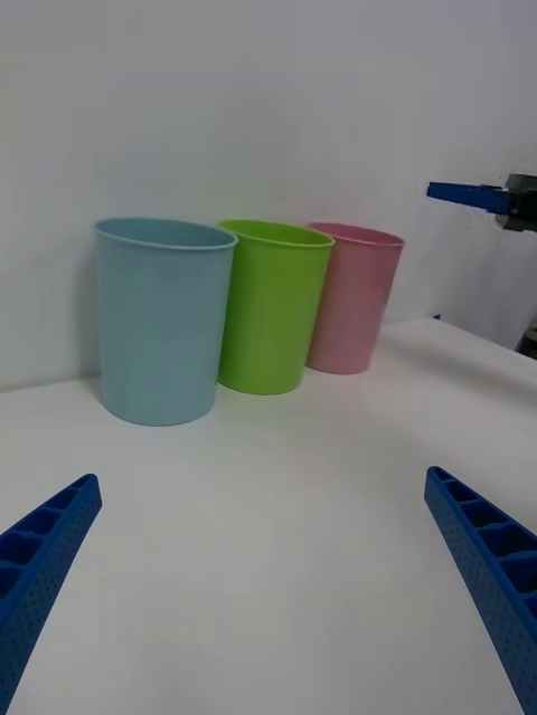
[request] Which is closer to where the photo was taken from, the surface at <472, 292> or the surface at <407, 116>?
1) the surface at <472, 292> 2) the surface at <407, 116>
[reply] 2)
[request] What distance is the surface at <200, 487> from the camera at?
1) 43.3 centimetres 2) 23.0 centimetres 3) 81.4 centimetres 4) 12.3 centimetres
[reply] 1)
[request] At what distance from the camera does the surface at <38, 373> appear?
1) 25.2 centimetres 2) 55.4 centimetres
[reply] 2)
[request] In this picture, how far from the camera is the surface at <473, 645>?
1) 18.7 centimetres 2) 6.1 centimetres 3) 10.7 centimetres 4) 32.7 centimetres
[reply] 4)
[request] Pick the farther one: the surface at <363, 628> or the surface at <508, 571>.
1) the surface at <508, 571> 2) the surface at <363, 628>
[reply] 2)
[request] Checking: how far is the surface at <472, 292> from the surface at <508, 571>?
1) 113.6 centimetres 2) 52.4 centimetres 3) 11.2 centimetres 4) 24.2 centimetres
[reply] 1)
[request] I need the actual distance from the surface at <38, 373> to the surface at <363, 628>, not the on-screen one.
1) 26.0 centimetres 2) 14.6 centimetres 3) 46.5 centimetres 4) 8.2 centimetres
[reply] 3)
